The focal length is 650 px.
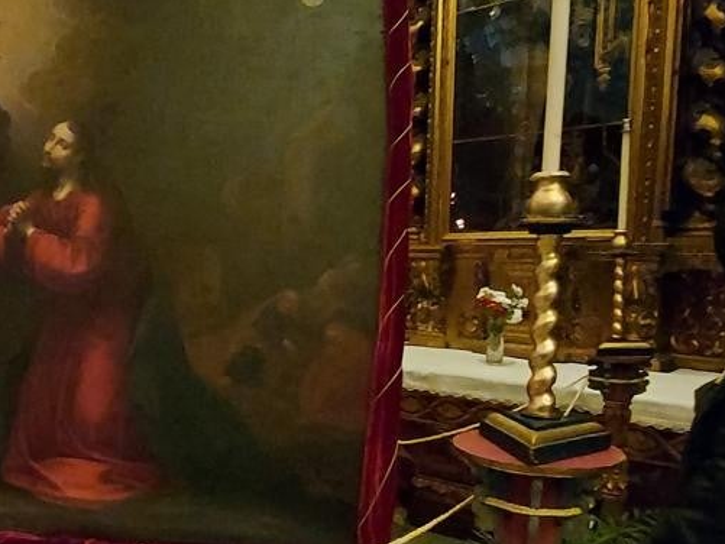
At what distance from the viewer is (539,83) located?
4.49m

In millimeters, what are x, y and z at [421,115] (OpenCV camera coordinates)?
(393, -1212, 4953)

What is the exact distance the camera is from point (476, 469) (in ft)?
4.88

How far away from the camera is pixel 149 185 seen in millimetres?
1897

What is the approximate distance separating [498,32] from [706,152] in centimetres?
151

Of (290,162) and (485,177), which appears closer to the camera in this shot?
(290,162)

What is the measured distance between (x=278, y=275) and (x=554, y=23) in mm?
984

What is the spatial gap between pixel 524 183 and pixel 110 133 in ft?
10.6

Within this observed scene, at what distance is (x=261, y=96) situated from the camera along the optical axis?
1878 mm

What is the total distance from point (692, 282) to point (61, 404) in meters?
3.49

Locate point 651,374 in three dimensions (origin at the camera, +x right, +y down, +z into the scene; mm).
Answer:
(1510, 516, 3984)

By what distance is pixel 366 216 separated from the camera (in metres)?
1.87

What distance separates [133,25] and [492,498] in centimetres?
162

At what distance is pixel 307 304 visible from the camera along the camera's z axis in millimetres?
1884

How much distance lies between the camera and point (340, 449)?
74.9 inches

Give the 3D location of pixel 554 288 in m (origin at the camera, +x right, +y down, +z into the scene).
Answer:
(0.36, 0.02, 1.39)

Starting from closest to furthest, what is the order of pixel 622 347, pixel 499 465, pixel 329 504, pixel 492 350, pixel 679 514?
pixel 499 465 → pixel 679 514 → pixel 329 504 → pixel 622 347 → pixel 492 350

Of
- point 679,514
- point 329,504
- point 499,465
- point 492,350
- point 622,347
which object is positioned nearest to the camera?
point 499,465

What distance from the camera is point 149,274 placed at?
1.91 m

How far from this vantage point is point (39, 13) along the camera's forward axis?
1877 millimetres

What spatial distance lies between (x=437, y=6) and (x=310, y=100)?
10.7ft

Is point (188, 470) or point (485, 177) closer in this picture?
point (188, 470)

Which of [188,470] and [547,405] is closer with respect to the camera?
[547,405]
